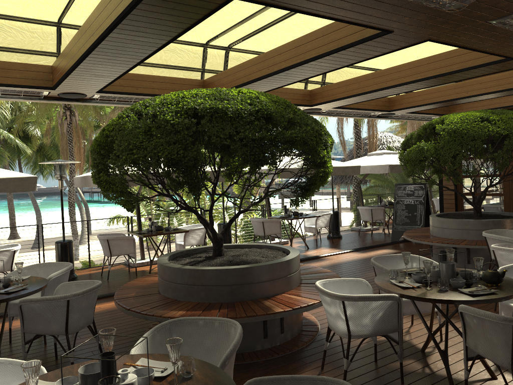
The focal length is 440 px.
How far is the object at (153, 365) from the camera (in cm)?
229.9
